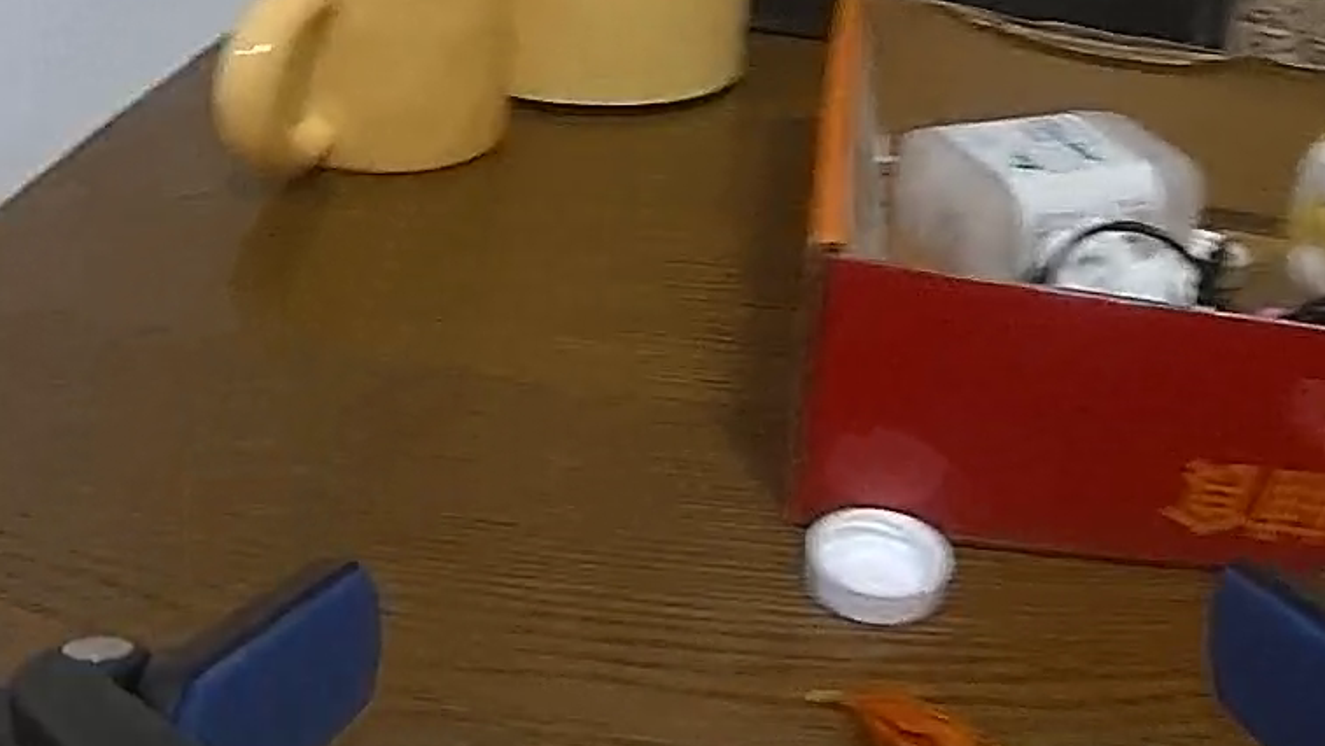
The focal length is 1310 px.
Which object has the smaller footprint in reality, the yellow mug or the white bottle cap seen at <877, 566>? the white bottle cap
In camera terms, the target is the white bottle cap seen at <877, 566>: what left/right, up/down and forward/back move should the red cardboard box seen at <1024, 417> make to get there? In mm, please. left 32mm, down 31mm and back 3mm
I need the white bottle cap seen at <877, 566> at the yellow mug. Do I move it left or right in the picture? left
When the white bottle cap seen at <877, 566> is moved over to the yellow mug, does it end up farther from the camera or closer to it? farther
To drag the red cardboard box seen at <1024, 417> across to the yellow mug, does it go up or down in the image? up
